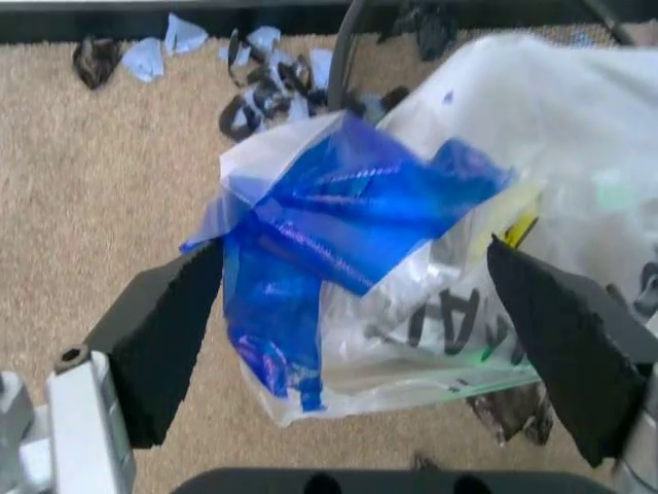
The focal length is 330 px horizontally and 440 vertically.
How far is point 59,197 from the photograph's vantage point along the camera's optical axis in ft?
1.43

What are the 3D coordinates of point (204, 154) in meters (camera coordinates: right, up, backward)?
(-0.172, 0.100, -0.472)

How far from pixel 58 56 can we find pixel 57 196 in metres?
0.17

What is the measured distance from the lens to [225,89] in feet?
1.64

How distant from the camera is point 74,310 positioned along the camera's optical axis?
0.40m

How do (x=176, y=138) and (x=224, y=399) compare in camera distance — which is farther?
(x=176, y=138)

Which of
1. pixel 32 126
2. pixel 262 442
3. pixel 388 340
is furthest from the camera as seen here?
pixel 32 126

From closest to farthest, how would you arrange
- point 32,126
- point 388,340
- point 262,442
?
point 388,340 < point 262,442 < point 32,126

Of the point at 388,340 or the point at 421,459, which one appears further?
the point at 421,459

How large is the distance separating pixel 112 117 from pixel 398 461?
514 millimetres

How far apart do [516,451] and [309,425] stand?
26.3 cm

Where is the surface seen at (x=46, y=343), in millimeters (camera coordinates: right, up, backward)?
(-326, -82, -390)

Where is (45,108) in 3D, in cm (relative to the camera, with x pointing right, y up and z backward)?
(-38.7, 14.6, -46.1)

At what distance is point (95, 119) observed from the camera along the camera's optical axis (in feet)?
1.53

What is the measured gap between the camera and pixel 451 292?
17.2cm

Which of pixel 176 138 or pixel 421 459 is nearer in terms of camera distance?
pixel 421 459

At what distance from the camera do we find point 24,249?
413mm

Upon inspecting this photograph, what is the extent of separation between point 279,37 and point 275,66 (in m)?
0.04

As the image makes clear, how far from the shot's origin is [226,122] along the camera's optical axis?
48.6 cm

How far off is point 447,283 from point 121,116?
0.49 meters

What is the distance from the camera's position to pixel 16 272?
1.328 ft

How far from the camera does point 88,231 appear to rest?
0.43 m

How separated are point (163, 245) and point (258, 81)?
0.23 m
